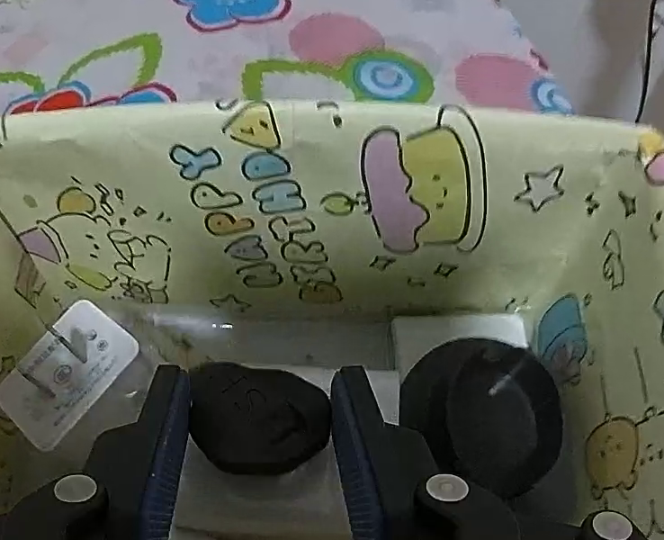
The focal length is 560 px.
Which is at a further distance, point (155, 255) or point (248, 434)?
point (155, 255)

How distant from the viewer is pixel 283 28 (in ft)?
0.982

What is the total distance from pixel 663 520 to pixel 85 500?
0.382 ft

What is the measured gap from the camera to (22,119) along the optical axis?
0.115 m

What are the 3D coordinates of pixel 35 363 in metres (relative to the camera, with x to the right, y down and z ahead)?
(-0.078, 0.026, 0.131)

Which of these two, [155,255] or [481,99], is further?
[481,99]

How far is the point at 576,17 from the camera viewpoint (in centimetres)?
63.6

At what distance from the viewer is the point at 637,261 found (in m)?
0.125

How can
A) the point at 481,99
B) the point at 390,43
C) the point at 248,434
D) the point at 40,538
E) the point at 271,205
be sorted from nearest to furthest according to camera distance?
the point at 40,538
the point at 248,434
the point at 271,205
the point at 481,99
the point at 390,43

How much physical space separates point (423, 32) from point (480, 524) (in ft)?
0.952

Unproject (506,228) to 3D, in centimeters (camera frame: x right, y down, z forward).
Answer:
(4.7, -1.1, 14.3)

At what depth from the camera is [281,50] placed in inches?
11.30

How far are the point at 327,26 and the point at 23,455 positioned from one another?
0.884 ft

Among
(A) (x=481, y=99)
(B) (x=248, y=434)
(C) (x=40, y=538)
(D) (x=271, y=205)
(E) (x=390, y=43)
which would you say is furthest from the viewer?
(E) (x=390, y=43)

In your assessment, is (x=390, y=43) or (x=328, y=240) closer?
(x=328, y=240)

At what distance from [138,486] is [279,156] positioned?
0.078 metres

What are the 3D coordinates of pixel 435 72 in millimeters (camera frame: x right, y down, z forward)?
(57, -105, 282)

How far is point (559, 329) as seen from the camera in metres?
0.160

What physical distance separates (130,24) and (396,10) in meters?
0.166

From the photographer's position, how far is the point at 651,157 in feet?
0.397

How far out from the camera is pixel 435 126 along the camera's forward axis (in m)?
0.120

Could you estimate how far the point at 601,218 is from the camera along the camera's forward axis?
0.459 ft

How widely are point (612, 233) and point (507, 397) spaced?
0.169 ft
